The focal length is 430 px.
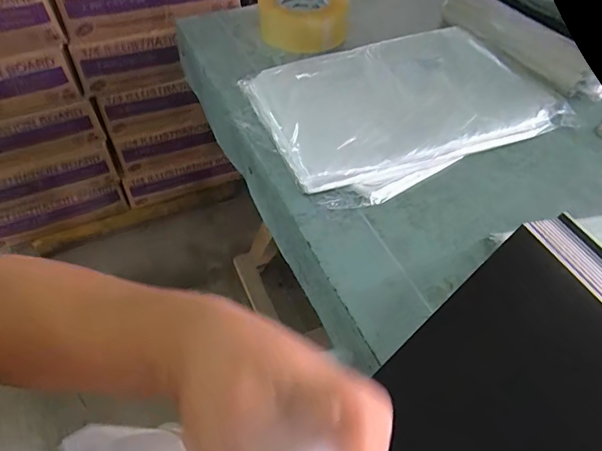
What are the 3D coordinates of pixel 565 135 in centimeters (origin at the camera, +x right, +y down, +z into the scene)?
(33.2, -11.3, 54.6)

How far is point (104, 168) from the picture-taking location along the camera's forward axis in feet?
3.943

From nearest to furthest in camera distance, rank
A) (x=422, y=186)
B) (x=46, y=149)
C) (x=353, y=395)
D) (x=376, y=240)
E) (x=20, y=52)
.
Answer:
(x=353, y=395) → (x=376, y=240) → (x=422, y=186) → (x=20, y=52) → (x=46, y=149)

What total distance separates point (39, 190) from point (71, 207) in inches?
5.38

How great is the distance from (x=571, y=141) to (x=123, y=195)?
121.7 centimetres

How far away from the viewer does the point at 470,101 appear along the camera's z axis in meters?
0.551

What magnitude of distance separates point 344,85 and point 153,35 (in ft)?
2.665

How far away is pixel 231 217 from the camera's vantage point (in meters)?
1.702

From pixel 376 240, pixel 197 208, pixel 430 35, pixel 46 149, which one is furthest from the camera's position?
pixel 197 208

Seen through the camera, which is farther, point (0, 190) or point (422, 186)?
point (0, 190)

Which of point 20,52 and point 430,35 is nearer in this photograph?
point 430,35

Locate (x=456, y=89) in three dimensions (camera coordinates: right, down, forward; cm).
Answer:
(20.4, -18.0, 57.2)

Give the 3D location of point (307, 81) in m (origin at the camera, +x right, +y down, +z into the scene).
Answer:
(0.009, -0.189, 0.569)

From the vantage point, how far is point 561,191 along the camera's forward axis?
0.479m

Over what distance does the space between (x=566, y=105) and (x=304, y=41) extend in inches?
14.87

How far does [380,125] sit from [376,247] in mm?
159

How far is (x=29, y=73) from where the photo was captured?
41.89 inches

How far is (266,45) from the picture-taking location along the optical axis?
2.235 ft

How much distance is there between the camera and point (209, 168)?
1416 mm

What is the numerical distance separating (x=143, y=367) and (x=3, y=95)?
1.176 metres

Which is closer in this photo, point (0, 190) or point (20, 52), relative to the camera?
point (20, 52)

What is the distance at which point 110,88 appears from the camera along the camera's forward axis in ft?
3.808

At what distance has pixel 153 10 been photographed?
43.05 inches
